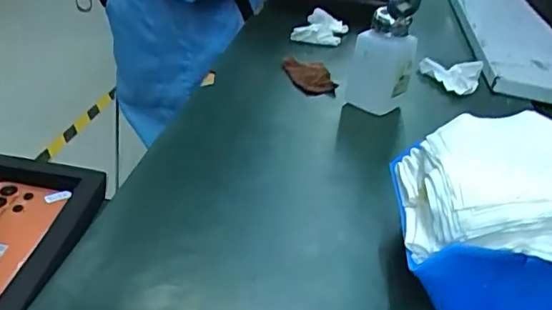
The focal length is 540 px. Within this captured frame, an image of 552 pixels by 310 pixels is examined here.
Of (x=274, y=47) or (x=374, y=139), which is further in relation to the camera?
(x=274, y=47)

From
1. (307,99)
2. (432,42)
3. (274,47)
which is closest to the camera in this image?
(307,99)

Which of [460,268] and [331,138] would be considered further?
[331,138]

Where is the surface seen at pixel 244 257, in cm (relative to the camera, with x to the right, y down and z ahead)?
(-2.2, 7.2, 37.5)

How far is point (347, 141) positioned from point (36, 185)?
320 mm

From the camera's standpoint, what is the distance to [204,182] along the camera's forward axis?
0.422 m

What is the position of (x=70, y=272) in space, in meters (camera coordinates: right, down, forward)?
(-0.133, 0.076, 0.347)

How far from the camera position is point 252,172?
453 mm

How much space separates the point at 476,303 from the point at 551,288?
43mm

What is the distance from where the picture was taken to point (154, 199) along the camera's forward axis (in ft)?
1.339

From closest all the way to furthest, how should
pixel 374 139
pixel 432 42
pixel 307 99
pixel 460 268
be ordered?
pixel 460 268, pixel 374 139, pixel 307 99, pixel 432 42

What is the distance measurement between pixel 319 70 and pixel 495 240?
1.254 ft

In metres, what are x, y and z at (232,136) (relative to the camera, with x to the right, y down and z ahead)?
(-0.040, -0.017, 0.492)

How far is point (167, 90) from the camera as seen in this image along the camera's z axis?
1.044 metres

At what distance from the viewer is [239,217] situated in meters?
0.403

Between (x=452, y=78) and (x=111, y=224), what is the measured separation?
46.8 cm

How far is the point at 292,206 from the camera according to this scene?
0.438m

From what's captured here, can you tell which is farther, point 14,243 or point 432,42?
point 432,42

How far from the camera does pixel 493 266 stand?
0.308 meters

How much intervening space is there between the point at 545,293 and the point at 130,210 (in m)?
0.283

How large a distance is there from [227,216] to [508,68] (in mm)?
481

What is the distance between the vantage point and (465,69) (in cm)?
67.6

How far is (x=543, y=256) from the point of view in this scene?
11.74 inches
